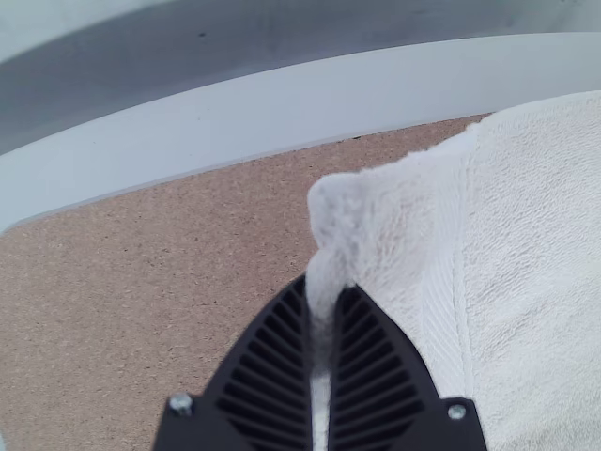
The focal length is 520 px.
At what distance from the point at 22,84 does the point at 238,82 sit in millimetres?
454

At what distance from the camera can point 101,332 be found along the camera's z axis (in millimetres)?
216

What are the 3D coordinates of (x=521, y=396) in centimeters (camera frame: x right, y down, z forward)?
(6.8, 5.6, 15.9)

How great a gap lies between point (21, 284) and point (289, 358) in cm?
19.1

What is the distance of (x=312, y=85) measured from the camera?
0.259 m

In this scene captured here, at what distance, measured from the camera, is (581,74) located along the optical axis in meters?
0.283

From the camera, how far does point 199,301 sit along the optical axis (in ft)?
0.737

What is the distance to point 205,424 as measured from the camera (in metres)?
0.068

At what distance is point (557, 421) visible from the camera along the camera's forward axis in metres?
0.158

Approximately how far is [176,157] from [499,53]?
0.639 ft

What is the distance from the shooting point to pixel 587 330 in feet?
0.545

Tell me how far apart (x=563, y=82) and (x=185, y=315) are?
256 mm

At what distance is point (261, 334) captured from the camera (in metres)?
0.095

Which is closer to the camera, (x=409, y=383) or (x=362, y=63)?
(x=409, y=383)

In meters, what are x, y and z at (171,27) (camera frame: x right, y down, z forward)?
(-0.181, -0.246, 0.547)

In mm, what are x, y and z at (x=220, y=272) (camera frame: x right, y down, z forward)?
(-46, 17, 229)

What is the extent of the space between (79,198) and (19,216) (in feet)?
0.127

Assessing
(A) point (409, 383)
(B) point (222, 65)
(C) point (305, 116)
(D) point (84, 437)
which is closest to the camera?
(A) point (409, 383)

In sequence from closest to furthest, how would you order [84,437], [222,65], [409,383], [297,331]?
1. [409,383]
2. [297,331]
3. [84,437]
4. [222,65]

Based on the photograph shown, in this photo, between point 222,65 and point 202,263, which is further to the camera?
point 222,65

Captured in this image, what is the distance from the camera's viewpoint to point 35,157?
236 mm

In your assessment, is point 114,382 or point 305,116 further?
point 305,116

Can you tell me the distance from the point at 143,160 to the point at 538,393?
0.674ft
